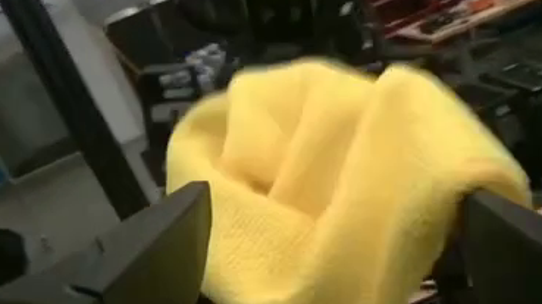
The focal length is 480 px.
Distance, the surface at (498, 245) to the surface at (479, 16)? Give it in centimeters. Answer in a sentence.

A straight line from the surface at (498, 245) to the surface at (479, 16) would be 311.6 centimeters long.

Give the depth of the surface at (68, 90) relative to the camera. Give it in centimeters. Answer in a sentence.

Along the camera's viewing axis, the surface at (68, 90) is 57.1 centimeters out.

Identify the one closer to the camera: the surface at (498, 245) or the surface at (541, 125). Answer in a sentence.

Between the surface at (498, 245) and the surface at (541, 125), the one closer to the camera is the surface at (498, 245).

